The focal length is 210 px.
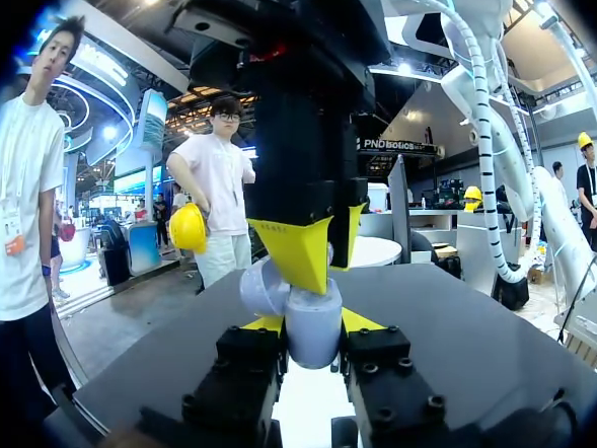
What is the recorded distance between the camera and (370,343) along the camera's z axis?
0.237 feet

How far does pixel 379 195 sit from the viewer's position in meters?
1.545

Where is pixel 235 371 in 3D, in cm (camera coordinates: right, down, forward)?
(-2.4, 5.3, 6.2)

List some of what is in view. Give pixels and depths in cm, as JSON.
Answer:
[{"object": "pale lilac earbud case", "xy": [312, 324], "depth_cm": 8.5}]

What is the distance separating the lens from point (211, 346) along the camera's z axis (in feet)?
0.868

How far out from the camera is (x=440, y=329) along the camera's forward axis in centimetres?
25.0

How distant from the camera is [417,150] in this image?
4745 millimetres

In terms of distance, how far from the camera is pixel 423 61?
89.17 inches

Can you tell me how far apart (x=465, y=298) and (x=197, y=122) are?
6354mm

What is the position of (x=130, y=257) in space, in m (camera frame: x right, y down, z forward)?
(-2.313, 0.440, 2.222)

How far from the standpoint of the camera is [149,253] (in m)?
2.649

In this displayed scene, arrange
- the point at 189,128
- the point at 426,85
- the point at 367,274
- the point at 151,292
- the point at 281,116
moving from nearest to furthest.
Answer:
1. the point at 281,116
2. the point at 367,274
3. the point at 151,292
4. the point at 426,85
5. the point at 189,128

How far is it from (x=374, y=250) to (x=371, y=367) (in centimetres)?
93.1

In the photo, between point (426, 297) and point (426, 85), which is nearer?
point (426, 297)

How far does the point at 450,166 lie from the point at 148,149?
647.0 centimetres

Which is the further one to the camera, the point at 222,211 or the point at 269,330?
the point at 222,211

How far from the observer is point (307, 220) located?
0.065 metres
